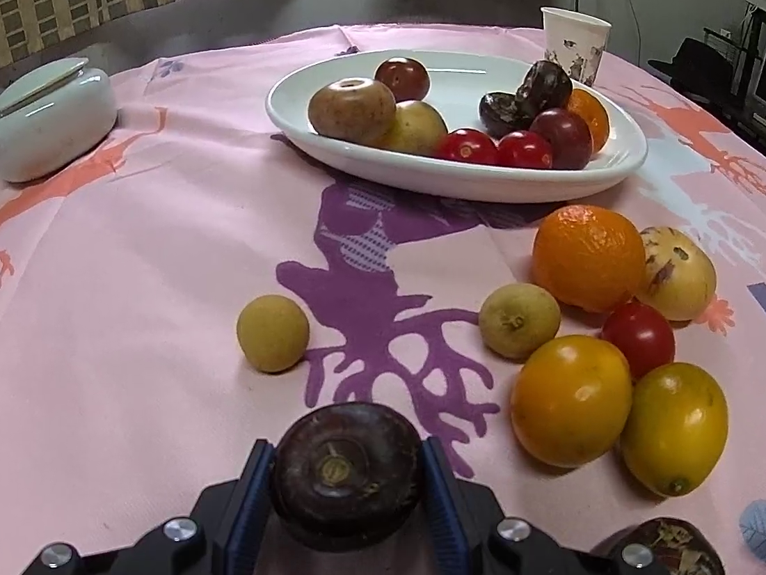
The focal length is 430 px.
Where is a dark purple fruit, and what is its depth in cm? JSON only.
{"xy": [346, 462], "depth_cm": 10.6}
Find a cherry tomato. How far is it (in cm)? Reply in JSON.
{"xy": [520, 151], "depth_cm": 18.6}
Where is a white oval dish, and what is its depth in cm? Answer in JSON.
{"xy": [463, 79], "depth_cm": 31.4}
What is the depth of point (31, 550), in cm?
10.4
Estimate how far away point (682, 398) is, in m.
0.093
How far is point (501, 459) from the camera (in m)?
0.124
